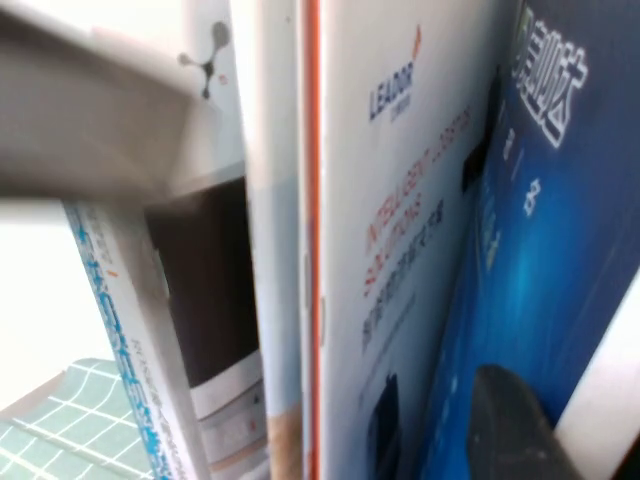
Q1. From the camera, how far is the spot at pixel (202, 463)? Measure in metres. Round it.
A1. 0.20 metres

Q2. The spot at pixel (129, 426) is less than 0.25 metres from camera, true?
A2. no

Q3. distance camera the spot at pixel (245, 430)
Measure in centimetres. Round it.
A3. 21 centimetres

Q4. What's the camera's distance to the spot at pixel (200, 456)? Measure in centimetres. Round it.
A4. 20 centimetres

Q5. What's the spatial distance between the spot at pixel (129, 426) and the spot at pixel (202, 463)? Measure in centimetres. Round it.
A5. 36 centimetres

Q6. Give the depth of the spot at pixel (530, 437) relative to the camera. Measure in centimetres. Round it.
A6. 9 centimetres

